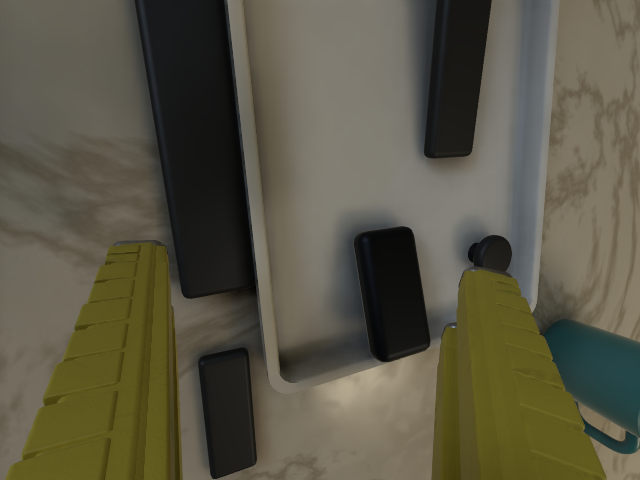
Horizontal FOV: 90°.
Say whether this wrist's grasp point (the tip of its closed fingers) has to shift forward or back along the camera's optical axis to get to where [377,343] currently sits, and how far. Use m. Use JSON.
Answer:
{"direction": "forward", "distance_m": 0.067}

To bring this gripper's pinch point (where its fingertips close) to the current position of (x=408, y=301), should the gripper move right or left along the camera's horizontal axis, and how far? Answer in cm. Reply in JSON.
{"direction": "right", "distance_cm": 6.2}

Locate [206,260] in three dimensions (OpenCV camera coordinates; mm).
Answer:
(-66, 12, 188)

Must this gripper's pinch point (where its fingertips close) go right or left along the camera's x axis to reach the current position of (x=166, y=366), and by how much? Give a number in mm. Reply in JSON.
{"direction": "left", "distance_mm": 33}

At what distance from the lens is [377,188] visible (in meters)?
0.23

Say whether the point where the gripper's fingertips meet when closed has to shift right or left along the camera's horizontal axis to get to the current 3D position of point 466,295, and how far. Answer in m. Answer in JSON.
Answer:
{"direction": "right", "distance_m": 0.056}

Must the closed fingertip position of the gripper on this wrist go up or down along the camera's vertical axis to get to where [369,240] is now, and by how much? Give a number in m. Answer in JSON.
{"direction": "up", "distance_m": 0.025}

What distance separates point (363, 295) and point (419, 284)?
0.132ft

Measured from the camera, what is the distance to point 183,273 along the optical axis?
18.4 centimetres

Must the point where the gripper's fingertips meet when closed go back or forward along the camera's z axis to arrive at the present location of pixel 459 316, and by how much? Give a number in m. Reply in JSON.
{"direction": "back", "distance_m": 0.026}

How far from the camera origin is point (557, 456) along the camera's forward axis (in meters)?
0.06

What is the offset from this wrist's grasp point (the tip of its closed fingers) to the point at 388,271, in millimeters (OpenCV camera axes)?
(48, -4, 69)

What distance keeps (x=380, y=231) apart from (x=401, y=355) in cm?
8.4

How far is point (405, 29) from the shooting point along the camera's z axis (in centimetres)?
21.9

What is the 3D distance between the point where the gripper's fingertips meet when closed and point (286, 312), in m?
0.08

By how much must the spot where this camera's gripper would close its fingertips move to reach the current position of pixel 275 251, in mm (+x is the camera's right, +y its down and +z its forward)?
(-27, -17, 65)

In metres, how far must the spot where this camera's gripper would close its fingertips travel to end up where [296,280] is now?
0.07

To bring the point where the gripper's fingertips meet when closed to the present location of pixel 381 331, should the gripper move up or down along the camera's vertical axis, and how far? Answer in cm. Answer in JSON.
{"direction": "down", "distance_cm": 3.5}

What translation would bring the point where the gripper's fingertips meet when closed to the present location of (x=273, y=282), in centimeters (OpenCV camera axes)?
(-2.8, 0.3, 6.8)
